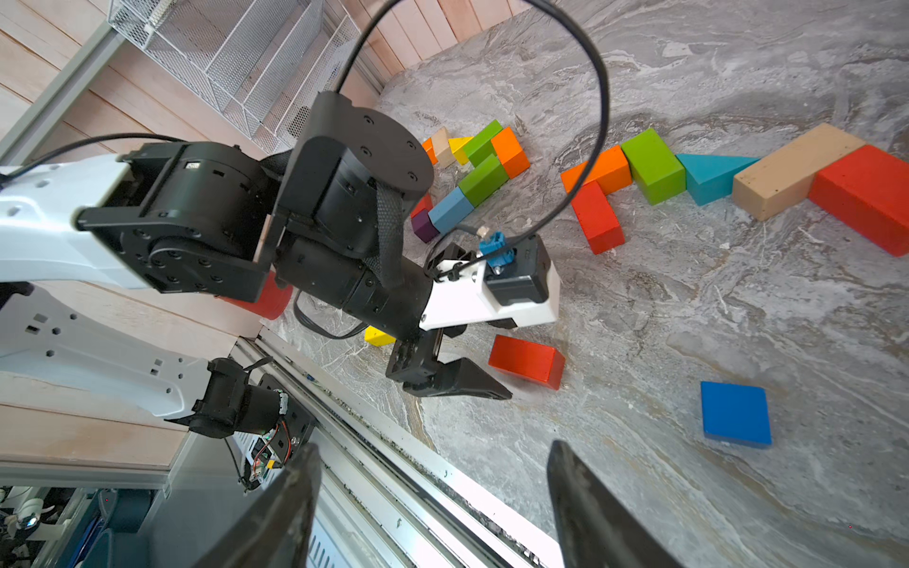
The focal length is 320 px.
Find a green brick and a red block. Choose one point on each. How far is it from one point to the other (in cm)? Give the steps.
Green brick: pixel (658, 170), depth ≈ 28.6 cm
Red block: pixel (535, 361), depth ≈ 28.1 cm
Gap across the image ≈ 19.6 cm
Depth gap = 28.6 − 28.1 = 0.5 cm
Total distance = √(gap across the image² + depth gap²) = √(19.6² + 0.5²) = 19.6 cm
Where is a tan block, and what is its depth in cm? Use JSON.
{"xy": [771, 186], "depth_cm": 23.2}
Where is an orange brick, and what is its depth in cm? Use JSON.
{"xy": [506, 145], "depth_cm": 42.5}
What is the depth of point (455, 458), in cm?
31.7
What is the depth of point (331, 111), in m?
0.156
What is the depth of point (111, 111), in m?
0.556
